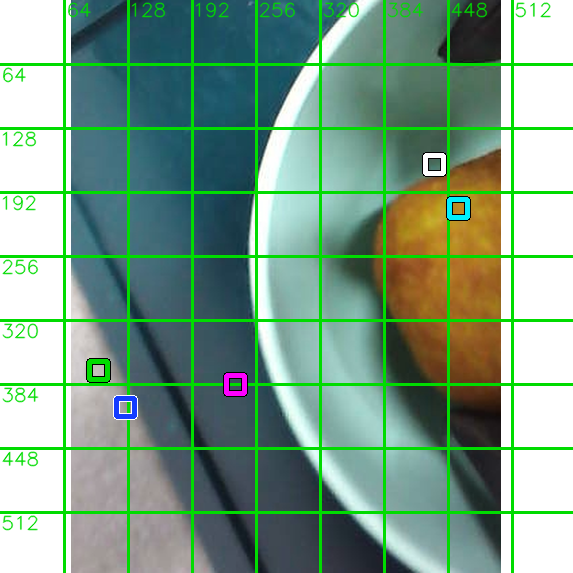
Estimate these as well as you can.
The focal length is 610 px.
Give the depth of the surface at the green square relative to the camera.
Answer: Close to 18.1 cm.
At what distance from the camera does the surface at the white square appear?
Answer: Roughly 15.2 cm.
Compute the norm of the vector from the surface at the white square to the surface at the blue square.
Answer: I get 10.7 cm.
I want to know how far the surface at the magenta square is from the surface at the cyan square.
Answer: My estimate is 8.5 cm.
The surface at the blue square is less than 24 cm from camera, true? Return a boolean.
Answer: true
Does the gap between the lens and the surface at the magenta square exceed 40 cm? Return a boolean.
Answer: false
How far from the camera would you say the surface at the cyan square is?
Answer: It's roughly 11.0 cm from the lens.
